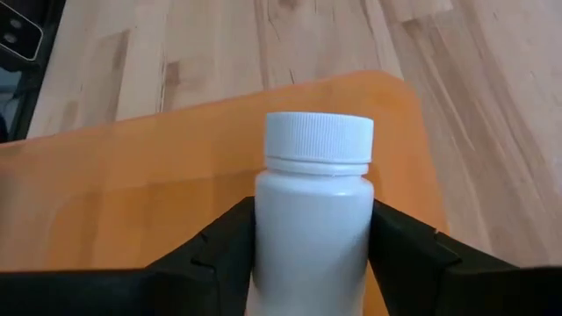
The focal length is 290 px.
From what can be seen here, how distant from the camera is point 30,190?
22.9 centimetres

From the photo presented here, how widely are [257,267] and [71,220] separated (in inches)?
7.45

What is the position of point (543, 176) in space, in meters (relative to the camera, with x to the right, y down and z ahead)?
(0.126, 0.009, 0.138)

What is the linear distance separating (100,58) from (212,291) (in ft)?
0.982

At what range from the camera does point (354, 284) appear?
0.283 feet

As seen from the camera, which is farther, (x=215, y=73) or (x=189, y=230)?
(x=215, y=73)

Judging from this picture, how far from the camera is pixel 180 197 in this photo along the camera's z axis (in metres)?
0.188

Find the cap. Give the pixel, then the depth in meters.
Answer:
(318, 135), 0.081 meters

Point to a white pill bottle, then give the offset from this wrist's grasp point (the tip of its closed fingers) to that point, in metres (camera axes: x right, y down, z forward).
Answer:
[313, 230], offset (-0.003, 0.002, -0.029)

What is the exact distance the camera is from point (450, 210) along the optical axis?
0.143 metres

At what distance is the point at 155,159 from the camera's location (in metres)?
0.206

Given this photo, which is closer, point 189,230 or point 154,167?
point 189,230

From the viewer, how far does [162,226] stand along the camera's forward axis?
184 millimetres

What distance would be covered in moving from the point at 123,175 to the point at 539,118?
0.263m

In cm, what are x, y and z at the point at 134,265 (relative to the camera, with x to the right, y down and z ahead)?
(-9.6, 6.8, 17.8)

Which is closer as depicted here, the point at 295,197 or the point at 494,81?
the point at 295,197

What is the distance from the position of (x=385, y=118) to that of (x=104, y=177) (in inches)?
8.09

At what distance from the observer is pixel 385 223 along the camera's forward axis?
8.4 centimetres

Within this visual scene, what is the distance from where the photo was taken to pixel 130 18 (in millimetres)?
286
